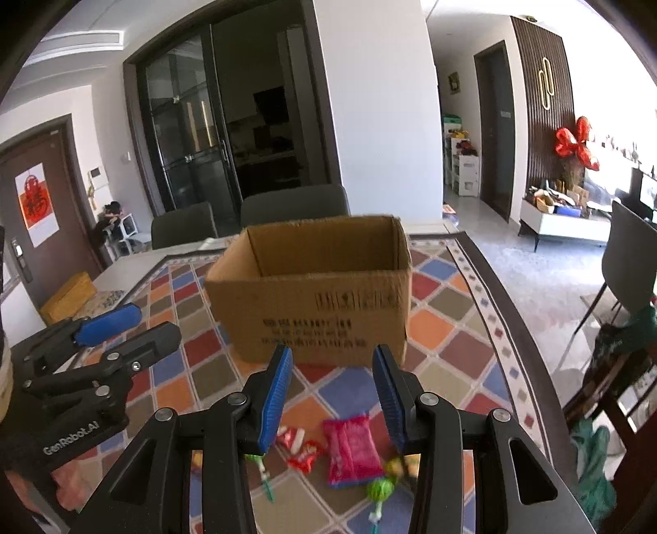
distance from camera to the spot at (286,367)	4 inches.
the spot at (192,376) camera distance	13 inches.
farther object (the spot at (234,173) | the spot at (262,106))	The spot at (262,106).
